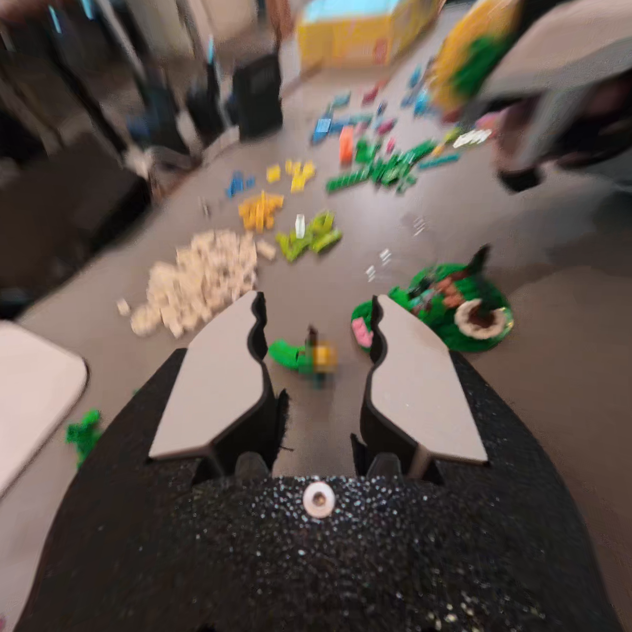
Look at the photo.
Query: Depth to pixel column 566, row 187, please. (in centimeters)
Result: 24.8 centimeters
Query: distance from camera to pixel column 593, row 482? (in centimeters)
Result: 13.9 centimeters
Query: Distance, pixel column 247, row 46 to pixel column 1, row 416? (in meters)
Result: 4.420 meters
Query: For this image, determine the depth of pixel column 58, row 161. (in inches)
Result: 13.8 inches
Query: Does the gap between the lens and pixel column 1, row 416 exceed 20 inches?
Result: No
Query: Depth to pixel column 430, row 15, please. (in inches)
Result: 20.8 inches
